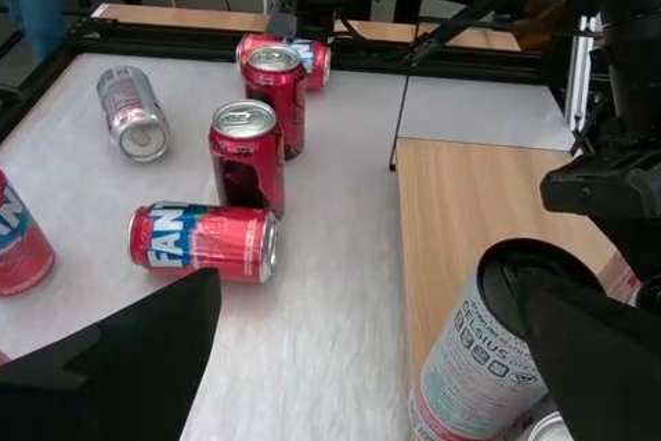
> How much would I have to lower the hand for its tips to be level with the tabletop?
266 mm.
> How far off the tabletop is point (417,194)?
43 mm.
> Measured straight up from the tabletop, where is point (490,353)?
180 mm.
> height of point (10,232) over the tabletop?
75 mm.
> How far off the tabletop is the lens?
360 mm.
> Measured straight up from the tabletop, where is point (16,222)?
77 mm.
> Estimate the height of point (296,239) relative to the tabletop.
0 mm.
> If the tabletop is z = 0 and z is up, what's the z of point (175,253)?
50 mm.
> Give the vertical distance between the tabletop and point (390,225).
0 mm.
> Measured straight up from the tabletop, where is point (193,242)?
57 mm.
